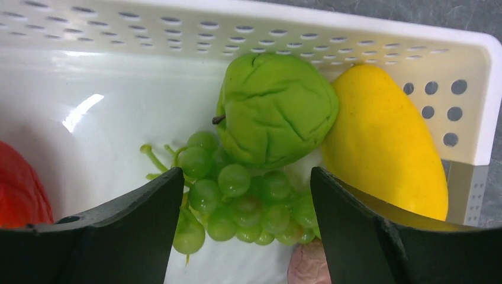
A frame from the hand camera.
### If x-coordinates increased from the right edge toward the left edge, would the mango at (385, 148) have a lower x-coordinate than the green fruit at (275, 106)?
Yes.

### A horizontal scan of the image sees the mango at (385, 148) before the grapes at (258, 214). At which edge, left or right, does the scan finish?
Left.

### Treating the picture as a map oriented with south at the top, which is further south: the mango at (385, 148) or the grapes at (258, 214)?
The mango.

